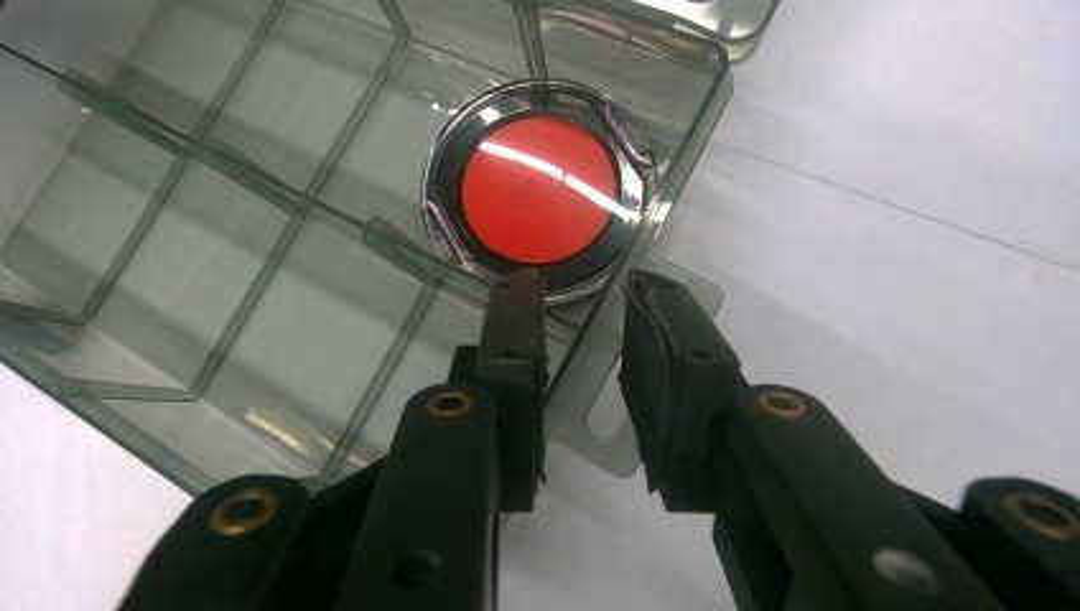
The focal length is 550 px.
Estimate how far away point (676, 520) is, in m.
0.13
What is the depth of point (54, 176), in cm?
18.2
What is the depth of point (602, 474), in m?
0.14
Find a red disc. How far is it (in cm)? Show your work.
Pixel: (538, 182)
Edges: (462, 190), (615, 190)
Apparent size = 615 - 462 = 153 px
Physical size ≈ 3.9 cm
Distance = focal length · physical size / apparent size = 550 · 3.9 / 153 = 14.0 cm
